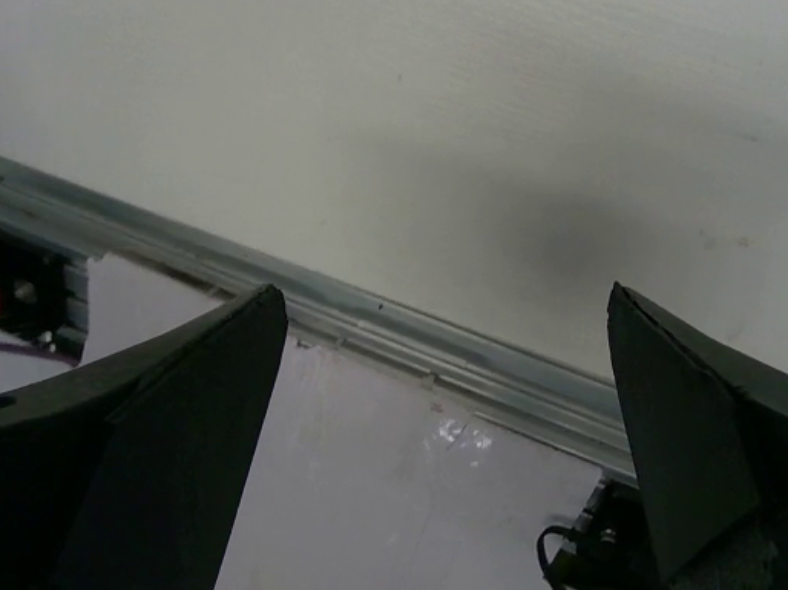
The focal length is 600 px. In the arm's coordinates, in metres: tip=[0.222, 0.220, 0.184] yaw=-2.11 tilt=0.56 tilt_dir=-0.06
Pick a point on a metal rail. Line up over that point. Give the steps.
Metal rail: at (440, 368)
Going straight down, the gripper lands at: (555, 140)
Offset right in the picture ≈ -0.066 m
Offset up in the picture ≈ -0.154 m
Picture right, in the arm's axes = (cos(yaw), sin(yaw)) = (cos(-2.11), sin(-2.11)) = (-0.513, -0.858)
Picture up, in the arm's axes = (-sin(yaw), cos(yaw)) = (0.858, -0.513)
Move = offset right × picture right + offset up × picture up = -0.066 × (-0.513, -0.858) + (-0.154) × (0.858, -0.513) = (-0.098, 0.136) m
Goal = tip + move = (0.222, 0.220) + (-0.098, 0.136) = (0.124, 0.356) m
Length of the move = √((-0.098)² + 0.136²) = 0.168 m
Lined up before the move (within 0.02 m)? 0.168 ≥ 0.02, so no
